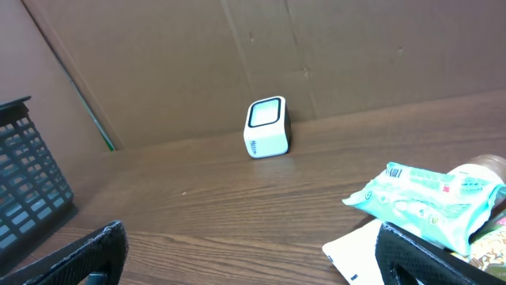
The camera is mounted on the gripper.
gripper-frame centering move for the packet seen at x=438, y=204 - right by 6.7 inches, down by 3.0 inches
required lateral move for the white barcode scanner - right
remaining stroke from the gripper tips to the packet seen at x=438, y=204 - 4.5 inches
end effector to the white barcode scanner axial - 16.7 inches
